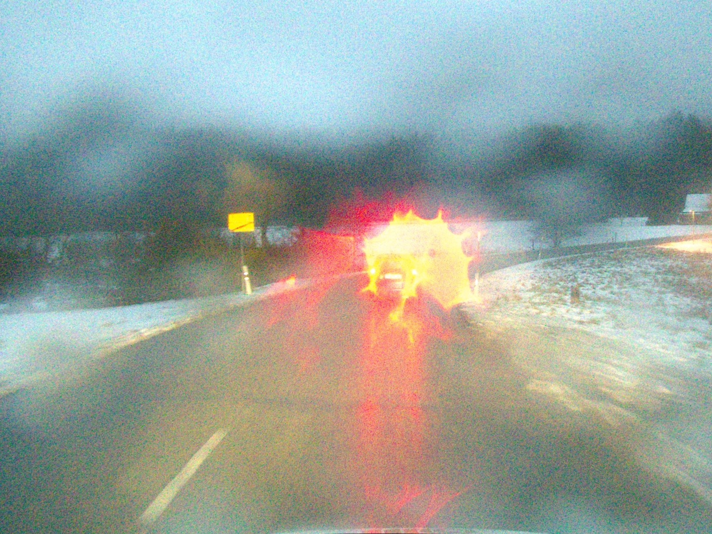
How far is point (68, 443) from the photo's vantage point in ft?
20.0

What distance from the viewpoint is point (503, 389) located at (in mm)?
8803

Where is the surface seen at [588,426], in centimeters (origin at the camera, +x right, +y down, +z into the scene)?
(233, 152, 713)

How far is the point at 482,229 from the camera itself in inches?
946

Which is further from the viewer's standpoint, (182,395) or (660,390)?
(660,390)

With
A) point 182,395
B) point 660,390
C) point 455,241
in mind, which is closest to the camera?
point 182,395

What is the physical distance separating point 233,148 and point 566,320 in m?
12.9

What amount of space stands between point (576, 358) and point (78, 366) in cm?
736

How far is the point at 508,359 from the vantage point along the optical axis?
11.5 m

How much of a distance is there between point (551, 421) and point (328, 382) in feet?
9.86

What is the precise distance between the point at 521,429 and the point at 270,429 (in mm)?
2436

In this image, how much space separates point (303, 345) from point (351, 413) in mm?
4939

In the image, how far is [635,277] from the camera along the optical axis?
3827cm

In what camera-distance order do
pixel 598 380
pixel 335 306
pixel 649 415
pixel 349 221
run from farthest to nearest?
pixel 349 221 → pixel 335 306 → pixel 598 380 → pixel 649 415

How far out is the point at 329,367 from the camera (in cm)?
1026

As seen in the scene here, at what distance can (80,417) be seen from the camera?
6983mm

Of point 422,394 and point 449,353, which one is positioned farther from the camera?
point 449,353

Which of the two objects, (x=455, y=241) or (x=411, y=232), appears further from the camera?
(x=455, y=241)

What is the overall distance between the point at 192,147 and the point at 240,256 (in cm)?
386

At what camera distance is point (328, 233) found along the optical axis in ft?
156

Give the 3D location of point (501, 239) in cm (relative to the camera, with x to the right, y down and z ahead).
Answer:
(488, -88, 2394)

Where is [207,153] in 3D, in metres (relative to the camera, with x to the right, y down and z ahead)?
(-5.05, -3.68, 24.61)

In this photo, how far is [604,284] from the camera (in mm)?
34716
